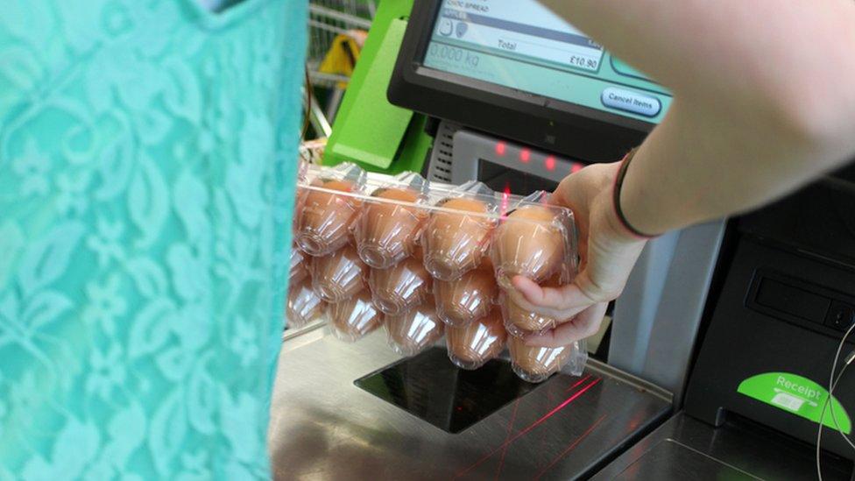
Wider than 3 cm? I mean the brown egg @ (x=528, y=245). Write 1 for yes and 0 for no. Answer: 1
